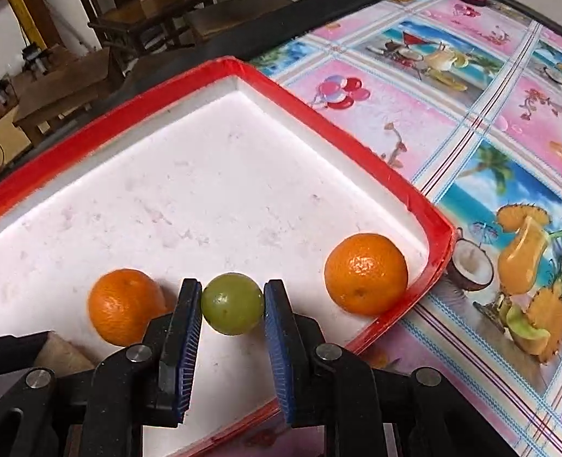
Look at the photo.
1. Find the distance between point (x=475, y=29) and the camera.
approx. 0.303 meters
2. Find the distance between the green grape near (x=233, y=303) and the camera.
approx. 0.115 meters
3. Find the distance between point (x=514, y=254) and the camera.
approx. 0.163 meters
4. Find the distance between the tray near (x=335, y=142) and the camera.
approx. 0.185 meters
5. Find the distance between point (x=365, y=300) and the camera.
approx. 0.132 meters
